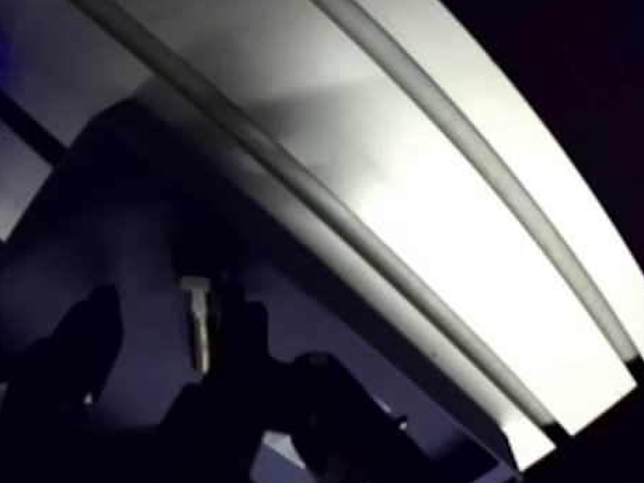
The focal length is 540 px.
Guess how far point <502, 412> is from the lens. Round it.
Roughly 9 in.
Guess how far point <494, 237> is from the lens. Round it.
Roughly 7 in.
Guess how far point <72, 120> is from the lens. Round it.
Roughly 6 in.
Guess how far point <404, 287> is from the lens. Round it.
Roughly 8 in.
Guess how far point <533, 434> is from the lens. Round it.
Roughly 9 in.
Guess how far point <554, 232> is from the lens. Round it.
Roughly 8 in.
